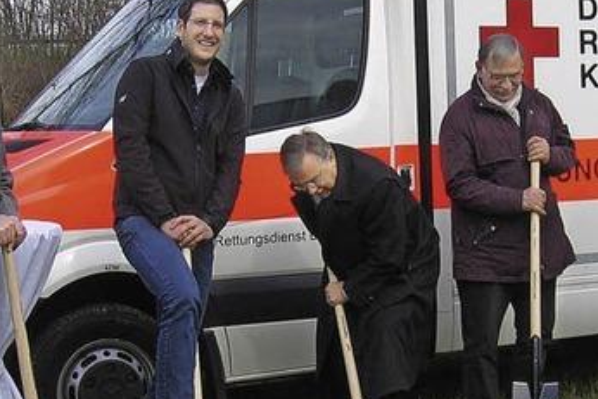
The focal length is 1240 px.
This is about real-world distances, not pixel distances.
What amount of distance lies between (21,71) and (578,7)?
426 cm

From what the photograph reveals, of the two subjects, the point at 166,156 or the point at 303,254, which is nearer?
the point at 166,156

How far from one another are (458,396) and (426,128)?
1677 mm

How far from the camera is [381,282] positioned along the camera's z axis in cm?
496

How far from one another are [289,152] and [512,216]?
1.12 m

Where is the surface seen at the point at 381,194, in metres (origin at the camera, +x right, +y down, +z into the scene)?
(0.33, -0.02, 4.89)

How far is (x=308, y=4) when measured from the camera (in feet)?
17.4

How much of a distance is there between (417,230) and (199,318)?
1058mm

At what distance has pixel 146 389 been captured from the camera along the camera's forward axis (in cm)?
533

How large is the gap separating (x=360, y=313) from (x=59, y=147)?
55.9 inches

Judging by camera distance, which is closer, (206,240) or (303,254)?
(206,240)

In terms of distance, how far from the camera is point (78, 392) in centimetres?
526

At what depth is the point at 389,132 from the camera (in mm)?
5589

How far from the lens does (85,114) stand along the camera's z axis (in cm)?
540

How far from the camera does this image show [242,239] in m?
5.35

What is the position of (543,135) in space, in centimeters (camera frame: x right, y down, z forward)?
(106, -28, 531)

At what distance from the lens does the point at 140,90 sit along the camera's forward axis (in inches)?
177

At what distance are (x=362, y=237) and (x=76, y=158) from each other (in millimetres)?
1223

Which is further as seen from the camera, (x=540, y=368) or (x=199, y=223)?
(x=540, y=368)

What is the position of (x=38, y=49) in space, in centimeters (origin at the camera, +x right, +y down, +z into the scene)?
(-170, -98, 826)

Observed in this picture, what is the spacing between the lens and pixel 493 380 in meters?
5.23
